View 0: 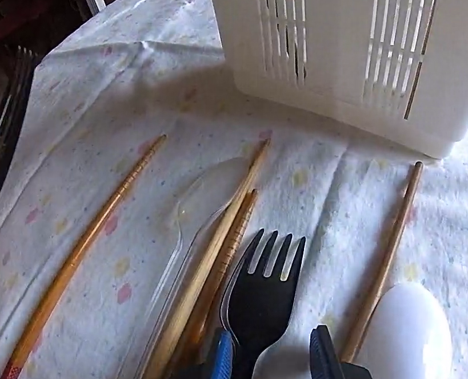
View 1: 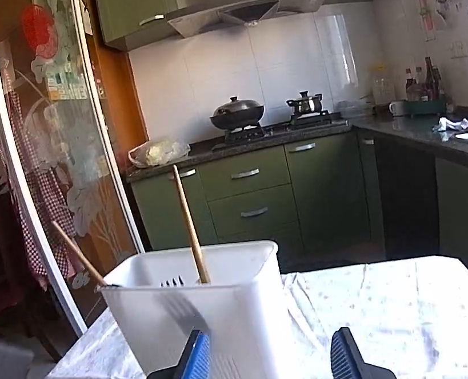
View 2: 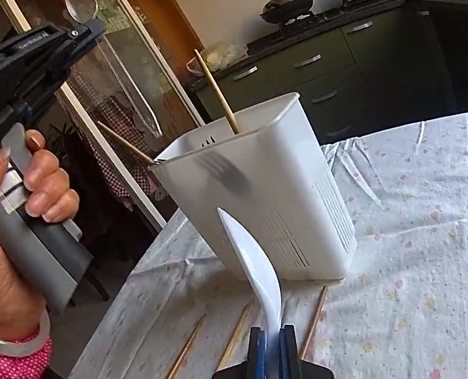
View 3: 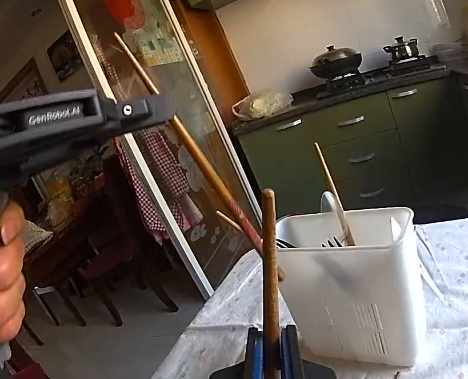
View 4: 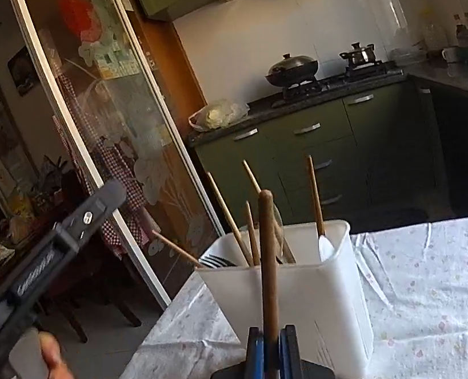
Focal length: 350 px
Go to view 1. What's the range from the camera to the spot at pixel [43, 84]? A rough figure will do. From the lens, the spot at pixel [43, 84] is about 1.31 meters away.
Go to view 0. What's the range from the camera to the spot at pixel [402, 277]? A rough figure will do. The spot at pixel [402, 277] sits 0.13 meters from the camera.
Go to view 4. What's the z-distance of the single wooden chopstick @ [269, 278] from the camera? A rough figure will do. Measured from the camera, the single wooden chopstick @ [269, 278] is 0.14 meters away.
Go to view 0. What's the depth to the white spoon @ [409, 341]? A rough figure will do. Along the camera's viewing axis, the white spoon @ [409, 341] is 0.11 meters out.
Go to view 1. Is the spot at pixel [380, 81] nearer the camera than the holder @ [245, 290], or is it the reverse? Weighing the spot at pixel [380, 81] against the holder @ [245, 290] for camera distance, the nearer is the holder @ [245, 290].
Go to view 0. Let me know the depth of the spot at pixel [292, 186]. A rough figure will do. Seen from the camera, the spot at pixel [292, 186] lies at a depth of 0.16 meters.
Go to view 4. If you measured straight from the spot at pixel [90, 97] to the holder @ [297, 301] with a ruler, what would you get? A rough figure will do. The distance separating the spot at pixel [90, 97] and the holder @ [297, 301] is roughly 1.33 meters.
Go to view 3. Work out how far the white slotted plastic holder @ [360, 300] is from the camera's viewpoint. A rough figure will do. The camera sees the white slotted plastic holder @ [360, 300] at a depth of 0.29 meters.
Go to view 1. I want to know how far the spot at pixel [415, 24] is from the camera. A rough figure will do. From where the picture was taken, the spot at pixel [415, 24] is about 1.73 meters away.
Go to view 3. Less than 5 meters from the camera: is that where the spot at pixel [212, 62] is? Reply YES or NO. YES
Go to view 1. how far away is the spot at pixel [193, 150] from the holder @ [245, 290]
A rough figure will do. The vector from the holder @ [245, 290] to the spot at pixel [193, 150] has a length of 2.01 meters.
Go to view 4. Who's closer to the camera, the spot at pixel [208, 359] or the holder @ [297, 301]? Between the spot at pixel [208, 359] and the holder @ [297, 301], the one closer to the camera is the holder @ [297, 301].
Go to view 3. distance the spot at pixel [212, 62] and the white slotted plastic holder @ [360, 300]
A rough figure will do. distance from the spot at pixel [212, 62] to the white slotted plastic holder @ [360, 300] is roughly 2.06 meters
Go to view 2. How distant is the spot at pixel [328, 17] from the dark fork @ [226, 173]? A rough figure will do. Taking depth into account, the dark fork @ [226, 173] and the spot at pixel [328, 17] are 1.81 meters apart.
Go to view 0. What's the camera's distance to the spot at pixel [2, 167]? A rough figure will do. The z-distance from the camera to the spot at pixel [2, 167] is 0.08 meters.
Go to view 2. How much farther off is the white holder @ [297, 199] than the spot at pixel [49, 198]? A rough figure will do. The camera's distance to the white holder @ [297, 199] is greater than its distance to the spot at pixel [49, 198] by 0.07 meters.
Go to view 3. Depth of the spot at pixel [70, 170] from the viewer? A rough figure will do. Looking through the camera, the spot at pixel [70, 170] is about 3.24 meters away.
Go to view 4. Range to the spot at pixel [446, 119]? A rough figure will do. The camera is separated from the spot at pixel [446, 119] by 1.29 meters.
